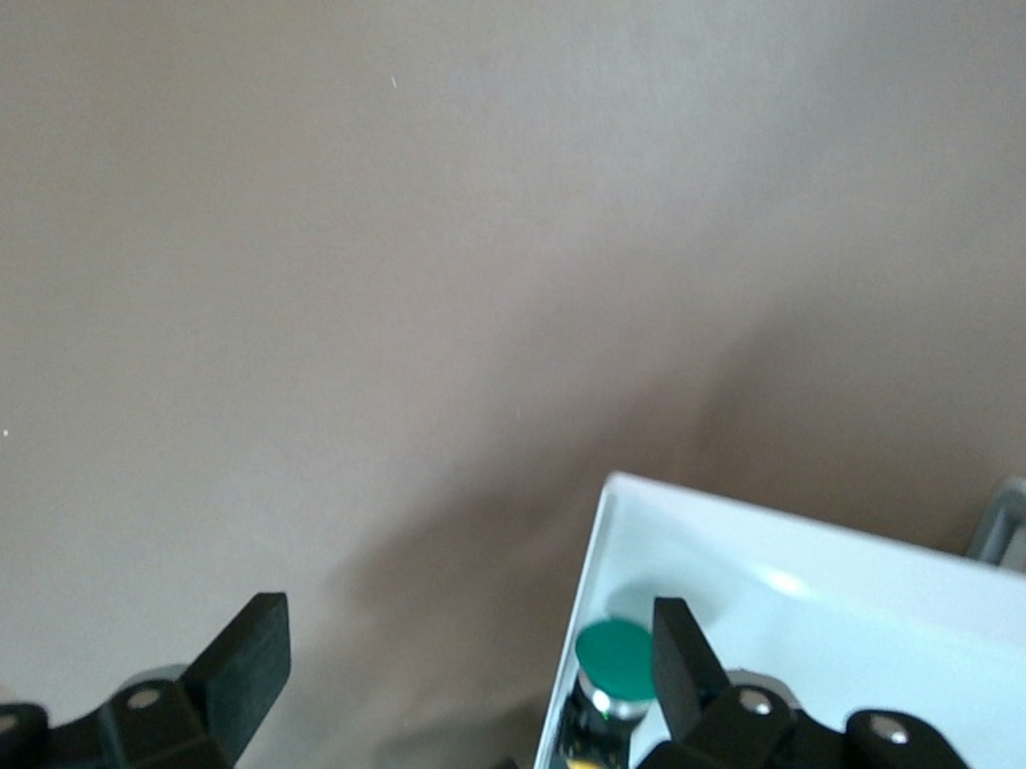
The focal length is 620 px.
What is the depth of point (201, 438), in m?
0.351
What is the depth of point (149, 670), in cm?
40.6
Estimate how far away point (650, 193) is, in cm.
27.5
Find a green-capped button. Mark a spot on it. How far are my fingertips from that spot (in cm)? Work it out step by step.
Where the fingertips would meet: pixel (476, 612), depth ≈ 16.4 cm
Green-capped button: pixel (614, 648), depth ≈ 23.4 cm
Forward = object depth - fingertip depth = 23.4 - 16.4 = 7.0 cm
Right of the fingertips ≈ 4.8 cm
Down from the fingertips ≈ 3.9 cm
Straight-line distance = √(forward² + right² + down²) = √(7.0² + 4.8² + 3.9²) = 9.3 cm
